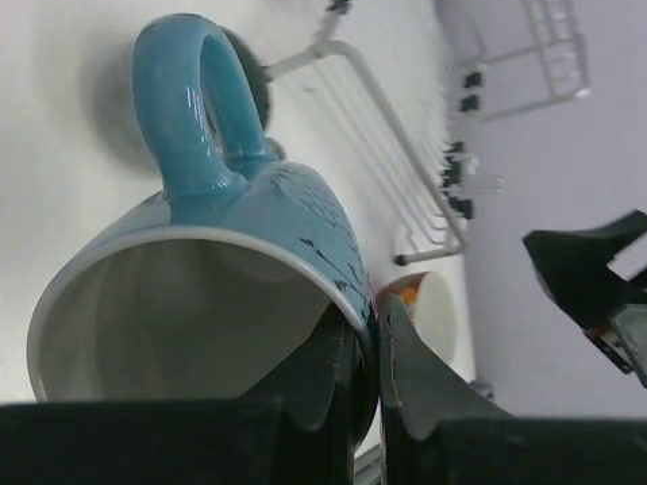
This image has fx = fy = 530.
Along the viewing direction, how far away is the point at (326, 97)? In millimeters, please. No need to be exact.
579mm
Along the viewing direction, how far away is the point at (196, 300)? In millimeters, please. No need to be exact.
169mm
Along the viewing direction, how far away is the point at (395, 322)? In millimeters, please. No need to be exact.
117mm
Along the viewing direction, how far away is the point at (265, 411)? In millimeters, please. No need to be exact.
39mm
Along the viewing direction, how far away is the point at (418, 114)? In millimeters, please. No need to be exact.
776mm
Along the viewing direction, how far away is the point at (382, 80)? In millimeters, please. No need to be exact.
696mm
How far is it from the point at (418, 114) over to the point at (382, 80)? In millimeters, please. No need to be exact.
104mm
